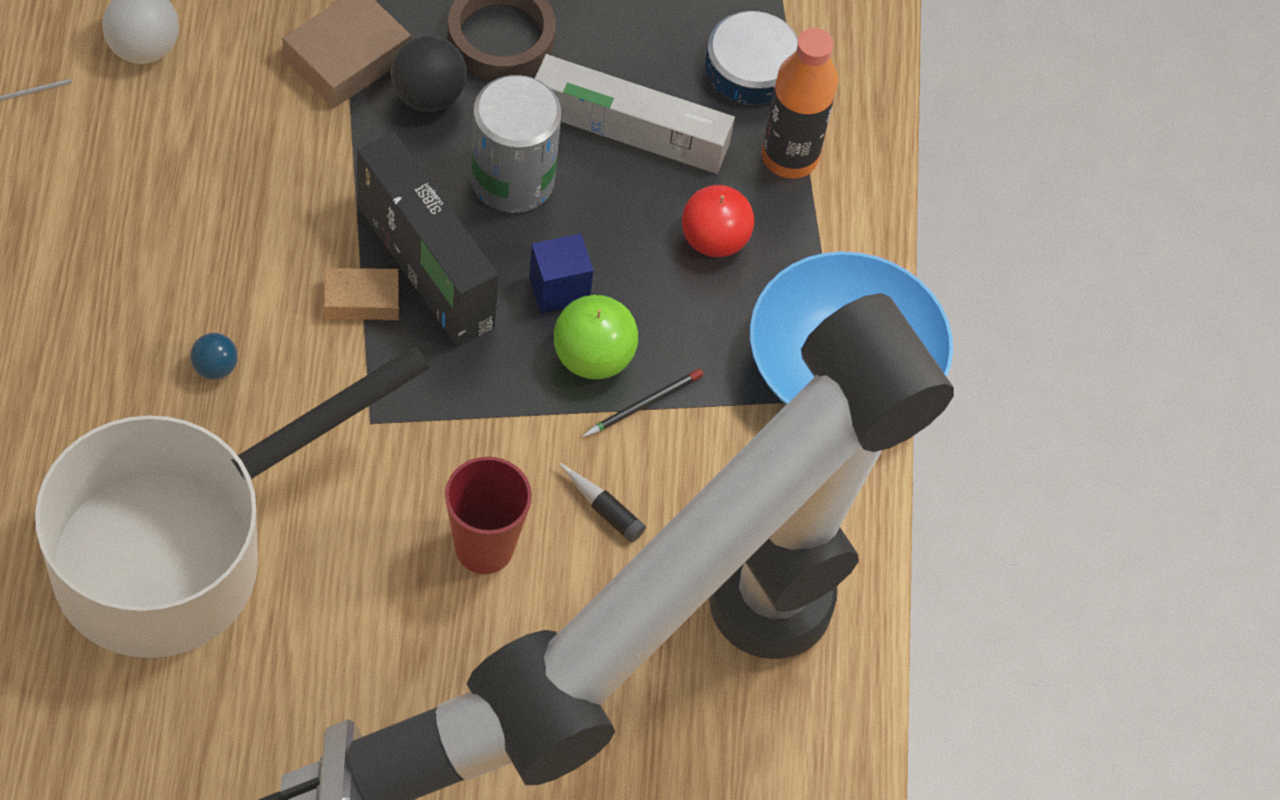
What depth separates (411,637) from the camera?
89.35 inches

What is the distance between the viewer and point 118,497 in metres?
2.305

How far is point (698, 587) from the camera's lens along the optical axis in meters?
2.014

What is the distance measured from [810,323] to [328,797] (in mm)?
649

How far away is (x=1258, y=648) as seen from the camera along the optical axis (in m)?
2.996

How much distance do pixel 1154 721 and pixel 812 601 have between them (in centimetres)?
84.5

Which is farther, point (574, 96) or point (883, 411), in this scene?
point (574, 96)

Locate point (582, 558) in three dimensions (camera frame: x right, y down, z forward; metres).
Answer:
(-0.047, 0.130, 2.316)

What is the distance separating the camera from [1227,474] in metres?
3.096

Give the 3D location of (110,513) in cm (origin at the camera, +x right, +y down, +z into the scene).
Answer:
(-43.1, 9.2, 229.7)

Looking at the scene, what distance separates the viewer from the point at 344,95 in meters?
2.506

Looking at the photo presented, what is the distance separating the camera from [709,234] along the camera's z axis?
2.424 metres

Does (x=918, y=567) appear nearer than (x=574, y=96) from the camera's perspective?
No

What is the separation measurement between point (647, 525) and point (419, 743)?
0.366m

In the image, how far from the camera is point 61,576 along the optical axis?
2.167 m

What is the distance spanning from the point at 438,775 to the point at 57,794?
0.335 metres

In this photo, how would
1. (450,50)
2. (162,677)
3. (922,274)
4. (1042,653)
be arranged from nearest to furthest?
(162,677), (450,50), (1042,653), (922,274)
